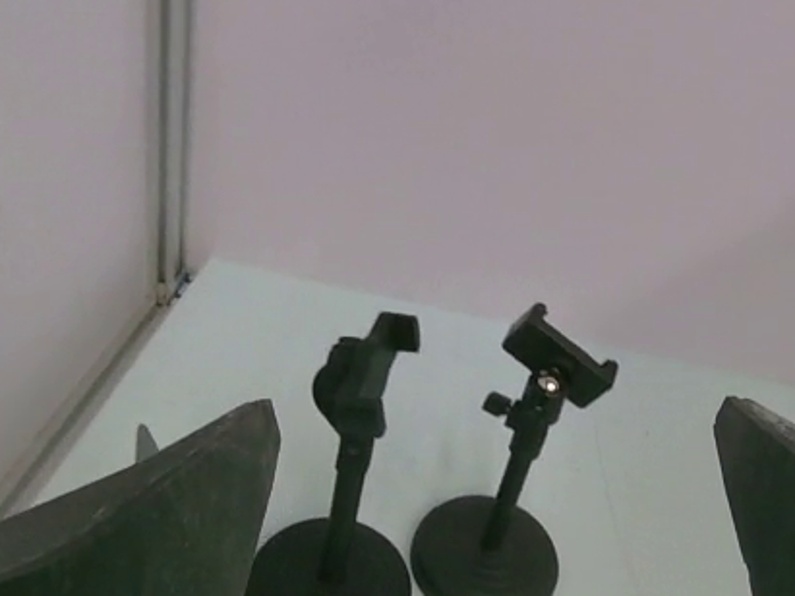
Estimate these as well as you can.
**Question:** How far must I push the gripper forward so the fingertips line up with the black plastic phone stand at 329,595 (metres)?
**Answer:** 0.091m

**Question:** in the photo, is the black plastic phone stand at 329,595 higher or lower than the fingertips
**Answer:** lower

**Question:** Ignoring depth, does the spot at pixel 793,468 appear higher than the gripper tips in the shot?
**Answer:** no

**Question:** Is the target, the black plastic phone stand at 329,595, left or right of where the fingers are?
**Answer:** left

